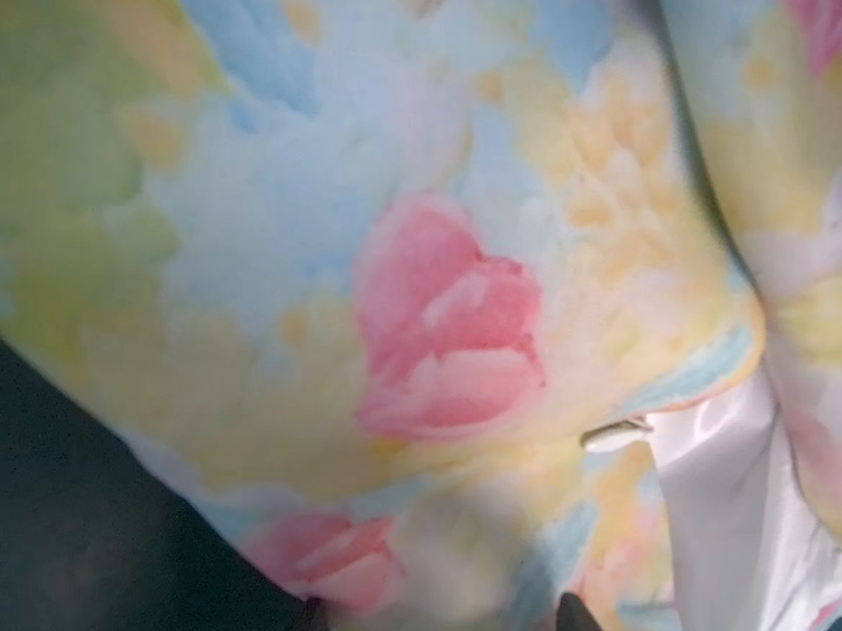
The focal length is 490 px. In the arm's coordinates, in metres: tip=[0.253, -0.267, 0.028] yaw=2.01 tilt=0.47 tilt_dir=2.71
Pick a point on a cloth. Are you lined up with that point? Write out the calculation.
Cloth: pixel (284, 128)
Spot straight below the gripper: (444, 583)
Offset right in the image ≈ -0.026 m
Offset up in the image ≈ 0.075 m
Image right, in the arm's axes = (cos(yaw), sin(yaw)) = (cos(2.01), sin(2.01)) = (-0.425, 0.905)
Image up, in the arm's axes = (-sin(yaw), cos(yaw)) = (-0.905, -0.425)
Move = offset right * image right + offset up * image up = -0.026 * (-0.425, 0.905) + 0.075 * (-0.905, -0.425) = (-0.057, -0.055) m
New position = tip + move = (0.253, -0.267) + (-0.057, -0.055) = (0.196, -0.322) m
Distance to move = sqrt((-0.057)^2 + (-0.055)^2) = 0.079 m
Lined up (within 0.02 m)? 0.079 >= 0.02, so no
